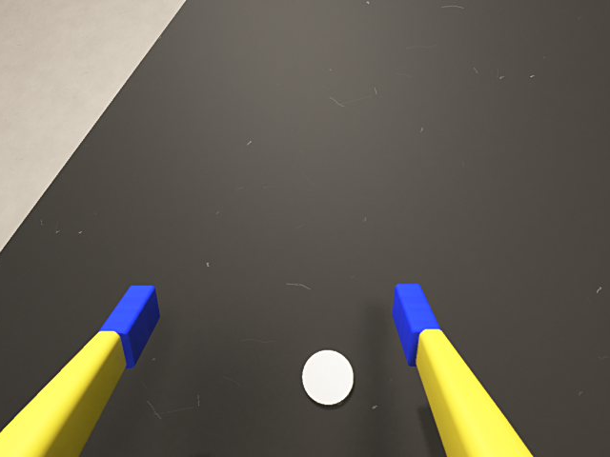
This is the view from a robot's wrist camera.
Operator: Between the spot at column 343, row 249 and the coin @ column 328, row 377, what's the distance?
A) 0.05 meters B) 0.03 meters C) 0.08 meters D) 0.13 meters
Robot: A
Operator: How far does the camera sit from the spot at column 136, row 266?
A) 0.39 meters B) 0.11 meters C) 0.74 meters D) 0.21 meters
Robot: D
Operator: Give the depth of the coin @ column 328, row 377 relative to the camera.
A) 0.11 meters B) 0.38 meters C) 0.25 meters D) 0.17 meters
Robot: D
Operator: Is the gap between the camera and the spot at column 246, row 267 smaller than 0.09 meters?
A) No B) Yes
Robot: A
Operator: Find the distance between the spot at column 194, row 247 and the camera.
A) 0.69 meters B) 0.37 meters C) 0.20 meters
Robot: C
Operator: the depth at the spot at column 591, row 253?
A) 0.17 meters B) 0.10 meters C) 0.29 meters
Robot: A
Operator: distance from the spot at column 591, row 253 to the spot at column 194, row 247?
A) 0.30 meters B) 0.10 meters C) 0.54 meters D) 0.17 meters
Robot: D
